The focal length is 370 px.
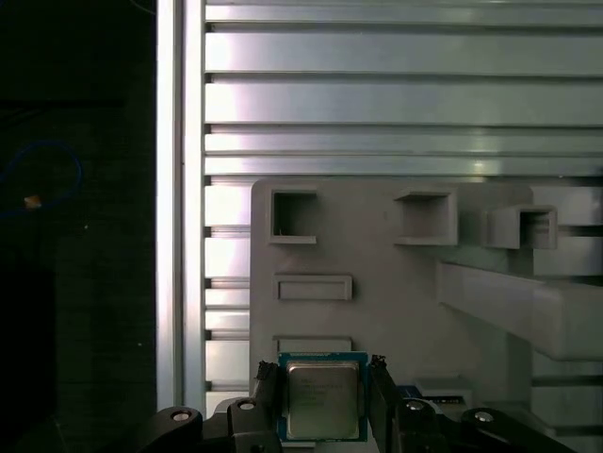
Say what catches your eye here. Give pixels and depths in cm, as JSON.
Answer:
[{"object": "grey holder block", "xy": [377, 282], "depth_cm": 28.3}, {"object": "cpu", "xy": [323, 401], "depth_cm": 14.9}]

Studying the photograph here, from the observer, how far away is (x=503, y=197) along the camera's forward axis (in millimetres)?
286

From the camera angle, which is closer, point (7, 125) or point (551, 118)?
point (551, 118)

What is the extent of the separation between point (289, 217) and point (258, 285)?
0.185ft

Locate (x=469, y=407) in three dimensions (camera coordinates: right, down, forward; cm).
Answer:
(11.8, 12.4, 25.9)

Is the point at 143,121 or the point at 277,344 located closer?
the point at 277,344

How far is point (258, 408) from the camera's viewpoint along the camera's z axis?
10.7cm

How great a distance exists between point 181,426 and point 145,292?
1136 mm

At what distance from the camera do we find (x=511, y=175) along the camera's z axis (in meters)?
0.29

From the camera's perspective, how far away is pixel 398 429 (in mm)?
98

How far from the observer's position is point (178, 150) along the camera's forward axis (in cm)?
29.1

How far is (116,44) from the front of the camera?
44.56 inches

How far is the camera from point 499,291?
0.19m

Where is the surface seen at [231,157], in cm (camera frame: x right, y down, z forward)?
(-5.5, -5.7, 28.9)

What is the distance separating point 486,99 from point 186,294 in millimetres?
282

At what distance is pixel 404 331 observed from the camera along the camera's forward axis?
0.28m

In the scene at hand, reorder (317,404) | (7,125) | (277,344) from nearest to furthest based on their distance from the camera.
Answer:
(317,404) < (277,344) < (7,125)

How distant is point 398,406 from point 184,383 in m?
0.23
